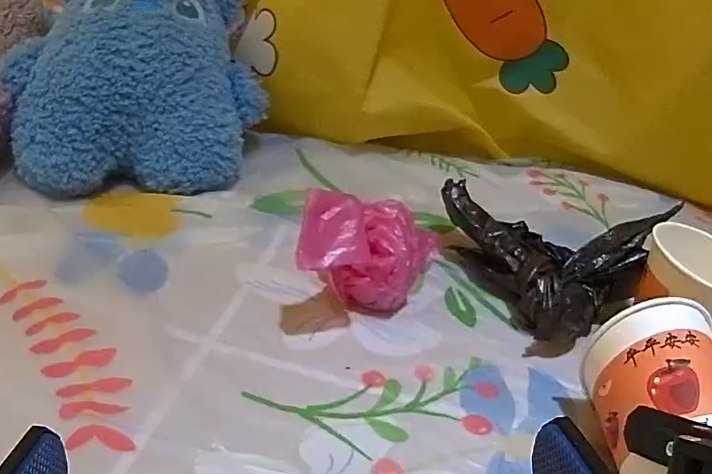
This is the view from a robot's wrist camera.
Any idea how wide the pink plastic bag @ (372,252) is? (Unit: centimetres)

approximately 5 cm

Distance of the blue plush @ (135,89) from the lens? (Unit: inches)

approximately 14 in

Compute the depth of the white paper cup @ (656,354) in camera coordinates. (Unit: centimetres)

approximately 20 cm

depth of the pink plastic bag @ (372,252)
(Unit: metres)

approximately 0.29 m

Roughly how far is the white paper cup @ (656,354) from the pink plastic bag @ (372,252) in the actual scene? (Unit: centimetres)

approximately 15 cm

